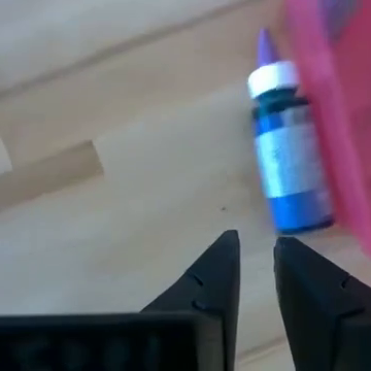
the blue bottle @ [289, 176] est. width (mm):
36
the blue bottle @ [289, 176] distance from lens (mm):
193
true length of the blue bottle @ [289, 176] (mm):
135
